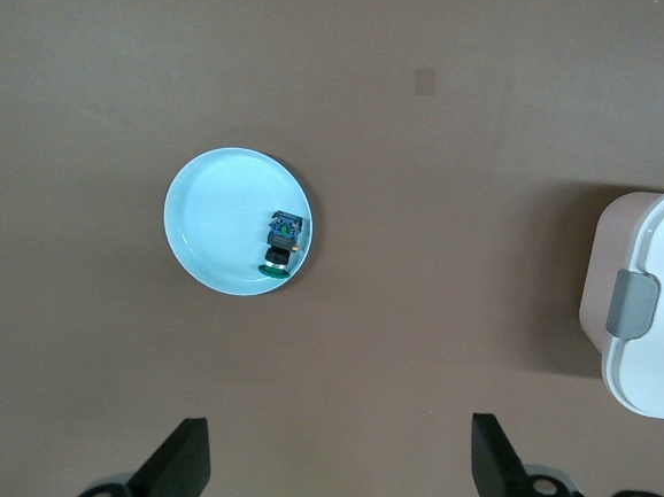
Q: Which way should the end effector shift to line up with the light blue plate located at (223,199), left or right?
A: left
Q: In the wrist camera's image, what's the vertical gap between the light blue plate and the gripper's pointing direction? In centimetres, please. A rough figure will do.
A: 10 cm up
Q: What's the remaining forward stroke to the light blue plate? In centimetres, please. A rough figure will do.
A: roughly 40 cm
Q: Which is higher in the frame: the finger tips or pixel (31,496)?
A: the finger tips
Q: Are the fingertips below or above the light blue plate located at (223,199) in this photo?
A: below
